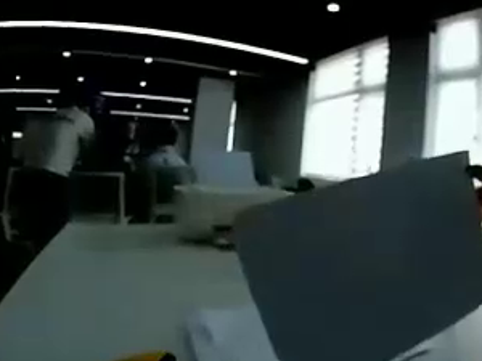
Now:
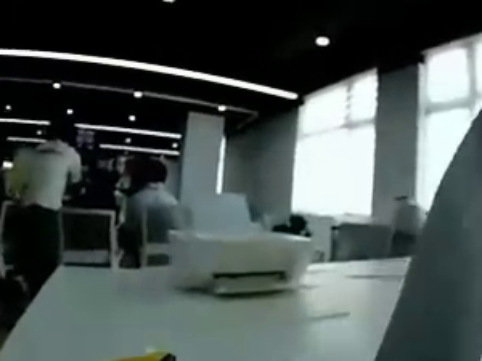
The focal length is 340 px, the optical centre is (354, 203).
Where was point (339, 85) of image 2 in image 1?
[351, 52]
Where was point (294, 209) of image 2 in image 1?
[304, 172]
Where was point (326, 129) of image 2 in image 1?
[337, 93]
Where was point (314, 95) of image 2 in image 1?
[325, 61]
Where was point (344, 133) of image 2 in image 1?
[355, 98]
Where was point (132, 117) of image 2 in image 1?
[143, 83]
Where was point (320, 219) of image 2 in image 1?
[328, 182]
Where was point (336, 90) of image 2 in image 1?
[347, 56]
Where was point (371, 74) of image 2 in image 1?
[383, 42]
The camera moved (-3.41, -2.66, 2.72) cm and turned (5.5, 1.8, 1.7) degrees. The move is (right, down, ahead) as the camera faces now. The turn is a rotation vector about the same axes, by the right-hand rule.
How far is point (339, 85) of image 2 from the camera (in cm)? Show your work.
Match in image 1: (351, 52)
Lens distortion: too large to triangulate
Depth by eye ≈ 437.6 cm
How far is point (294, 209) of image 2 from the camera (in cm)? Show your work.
Match in image 1: (304, 172)
Lens distortion: small
Corrected for the turn = (304, 172) rotated by (-5.5, -1.8, -1.7) degrees = (293, 206)
Parallax in y = 206 - 209 = -3 px, too small to triangulate
Depth by eye ≈ 502.5 cm
